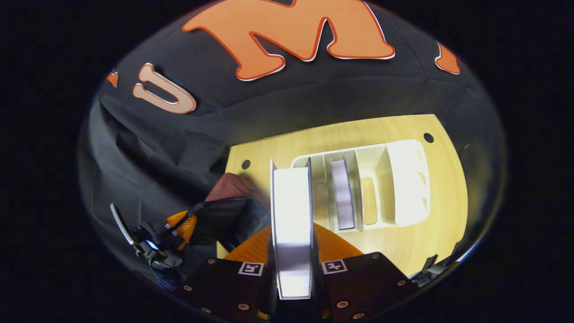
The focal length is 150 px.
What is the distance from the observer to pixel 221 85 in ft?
0.966

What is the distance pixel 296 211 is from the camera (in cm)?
11.9

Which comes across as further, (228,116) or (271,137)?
(271,137)

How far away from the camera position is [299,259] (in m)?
0.105

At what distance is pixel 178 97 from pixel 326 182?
574 mm

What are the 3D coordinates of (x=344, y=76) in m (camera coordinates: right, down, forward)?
(0.136, -0.246, 0.269)

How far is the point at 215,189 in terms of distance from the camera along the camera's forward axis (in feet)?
1.806

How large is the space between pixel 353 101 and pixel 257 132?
42.6 centimetres

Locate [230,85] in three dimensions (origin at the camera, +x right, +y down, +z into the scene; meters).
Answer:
(-0.149, -0.237, 0.300)

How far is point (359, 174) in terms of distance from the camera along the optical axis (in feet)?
1.035

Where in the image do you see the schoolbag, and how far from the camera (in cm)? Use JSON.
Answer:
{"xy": [228, 211], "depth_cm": 41.2}

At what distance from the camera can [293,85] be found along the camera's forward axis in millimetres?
321

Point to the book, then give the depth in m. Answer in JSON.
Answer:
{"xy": [291, 197], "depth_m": 0.123}

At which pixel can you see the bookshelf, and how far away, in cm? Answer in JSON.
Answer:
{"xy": [403, 179], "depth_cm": 26.8}

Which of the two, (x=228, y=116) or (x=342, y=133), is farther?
(x=342, y=133)

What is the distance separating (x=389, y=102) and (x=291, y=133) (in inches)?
18.21

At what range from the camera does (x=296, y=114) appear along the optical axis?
1.578ft

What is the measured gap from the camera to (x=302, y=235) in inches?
4.41

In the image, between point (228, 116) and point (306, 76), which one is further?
point (228, 116)

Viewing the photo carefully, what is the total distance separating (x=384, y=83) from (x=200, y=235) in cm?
73.8
